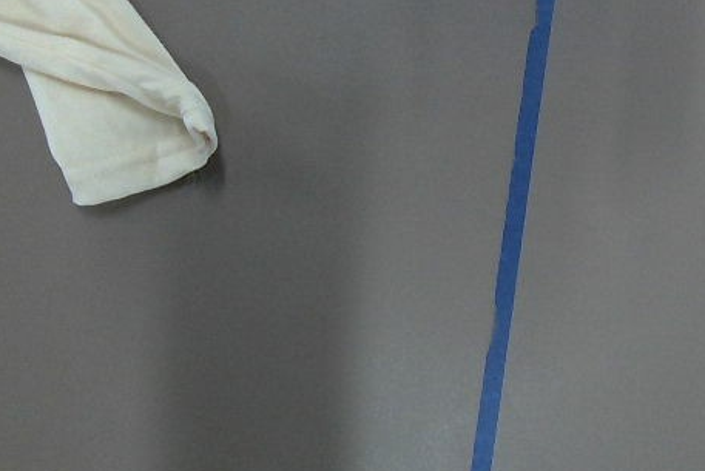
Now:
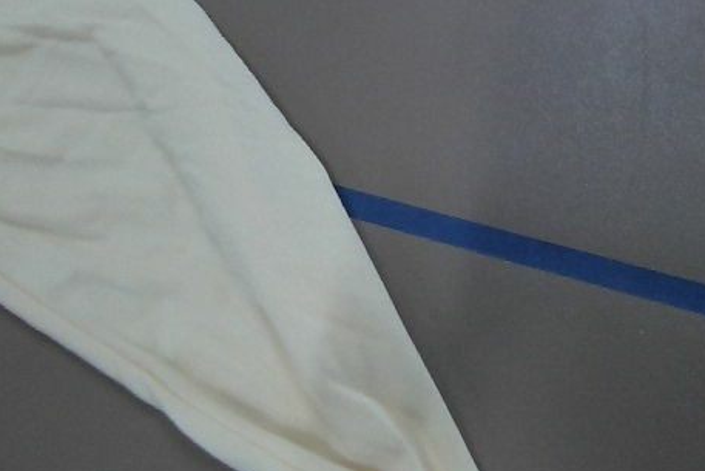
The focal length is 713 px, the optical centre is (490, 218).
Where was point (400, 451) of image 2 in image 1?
[90, 20]
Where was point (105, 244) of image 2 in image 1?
out of view
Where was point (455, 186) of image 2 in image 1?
out of view
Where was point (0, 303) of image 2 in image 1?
out of view
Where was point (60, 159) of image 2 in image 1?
out of view
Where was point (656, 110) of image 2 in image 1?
out of view
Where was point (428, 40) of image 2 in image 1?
out of view
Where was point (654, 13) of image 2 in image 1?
out of view
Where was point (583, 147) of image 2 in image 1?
out of view
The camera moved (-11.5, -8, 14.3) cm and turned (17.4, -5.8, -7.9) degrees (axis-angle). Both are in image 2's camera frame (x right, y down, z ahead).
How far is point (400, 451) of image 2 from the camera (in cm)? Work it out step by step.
In image 1: (90, 20)
Lens distortion: small
Corrected for the turn = (90, 20) rotated by (-17.4, 5.8, 7.9) degrees = (209, 202)
Parallax in y = 202 - 451 = -249 px
Pixels from centre = 202 - 218 = -16 px
Depth = (focal length × move down - pixels from centre × move ahead) / parallax = (713 × (-8) - (-16) × 14.3) / (-249) = (-5704 - (-228.8)) / (-249) = -5475.2 / (-249) = 22.0 cm
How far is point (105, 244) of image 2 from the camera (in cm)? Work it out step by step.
In image 1: out of view, so can't triangulate
Depth by eye ≈ 24.8 cm
